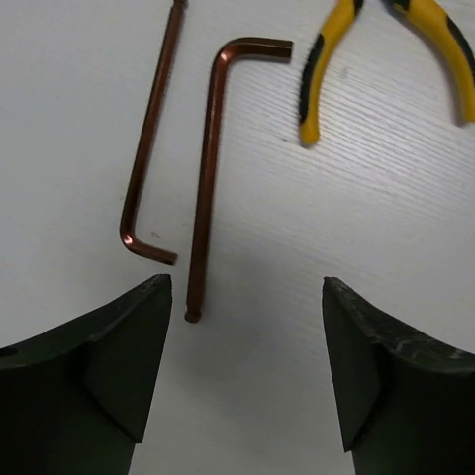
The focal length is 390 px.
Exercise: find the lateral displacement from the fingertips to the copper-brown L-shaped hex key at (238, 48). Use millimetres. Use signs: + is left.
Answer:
+7
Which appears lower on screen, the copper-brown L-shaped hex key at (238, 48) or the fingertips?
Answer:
the fingertips
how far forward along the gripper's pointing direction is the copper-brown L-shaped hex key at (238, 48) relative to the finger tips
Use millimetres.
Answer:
147
